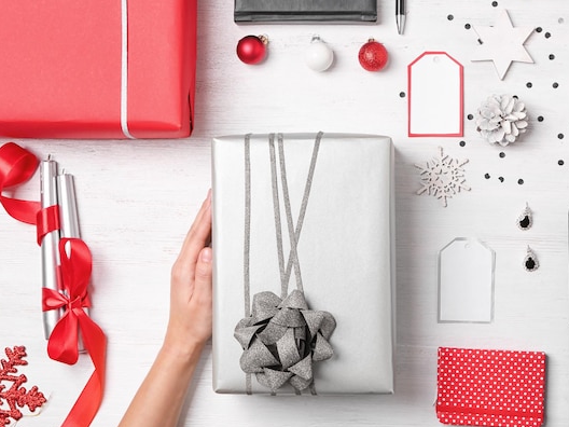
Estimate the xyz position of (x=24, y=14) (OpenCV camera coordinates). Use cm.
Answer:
(-38, -29, 104)

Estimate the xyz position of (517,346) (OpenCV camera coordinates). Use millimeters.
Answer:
(364, 207, 1098)

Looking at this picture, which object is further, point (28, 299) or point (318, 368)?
point (28, 299)

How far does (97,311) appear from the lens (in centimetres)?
115

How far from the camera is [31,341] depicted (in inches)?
45.7

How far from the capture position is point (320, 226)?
98 centimetres

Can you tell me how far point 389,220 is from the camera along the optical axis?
0.99 m

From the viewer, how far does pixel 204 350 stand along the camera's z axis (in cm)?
113

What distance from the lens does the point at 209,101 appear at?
113 centimetres

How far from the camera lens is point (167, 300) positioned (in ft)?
3.74

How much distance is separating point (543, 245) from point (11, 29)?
862mm

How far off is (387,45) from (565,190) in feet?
1.17

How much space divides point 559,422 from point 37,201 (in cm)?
90

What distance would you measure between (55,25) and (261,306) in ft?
1.66

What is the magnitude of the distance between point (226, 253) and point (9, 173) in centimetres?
39

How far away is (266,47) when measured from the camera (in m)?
1.12

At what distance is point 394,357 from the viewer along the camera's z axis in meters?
1.00

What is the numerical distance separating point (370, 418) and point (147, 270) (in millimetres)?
426

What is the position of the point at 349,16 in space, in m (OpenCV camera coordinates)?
(0.10, -0.30, 1.07)
